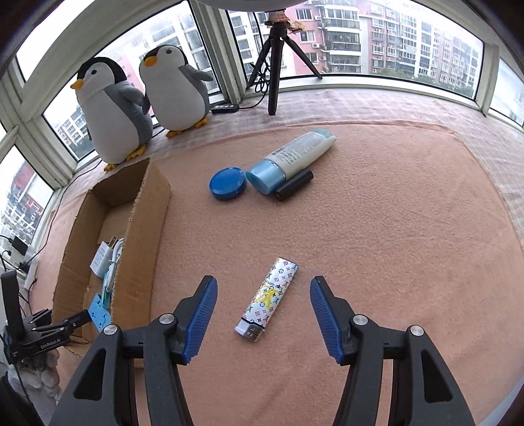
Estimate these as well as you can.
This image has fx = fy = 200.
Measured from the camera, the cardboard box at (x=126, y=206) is 28.8 centimetres away.
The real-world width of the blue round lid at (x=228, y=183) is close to 4.8 centimetres.
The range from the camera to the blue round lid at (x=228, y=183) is 24.7 centimetres.
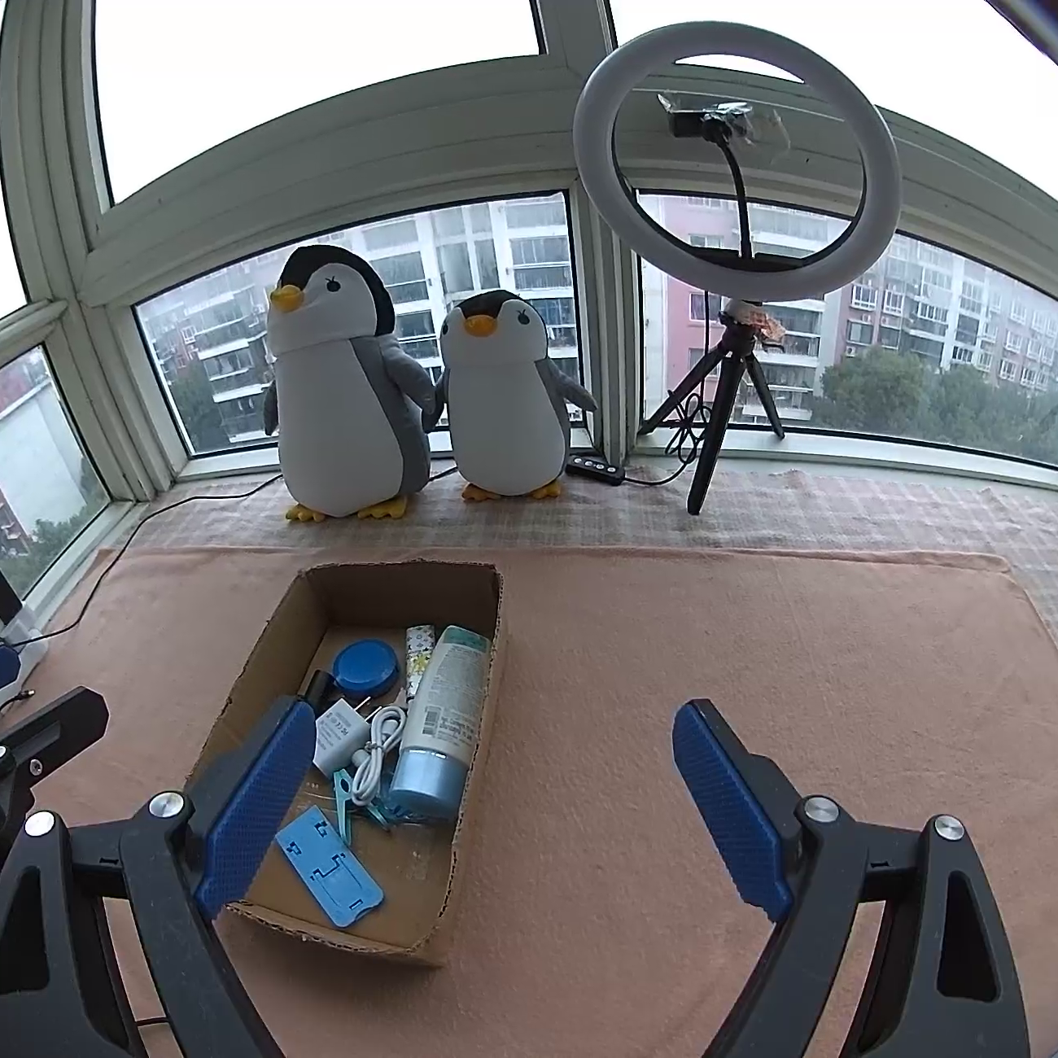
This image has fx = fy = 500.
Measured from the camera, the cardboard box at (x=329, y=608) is 40.2 centimetres away.
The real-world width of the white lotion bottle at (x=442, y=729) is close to 4.3 centimetres.
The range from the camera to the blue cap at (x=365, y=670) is 34.9 centimetres.
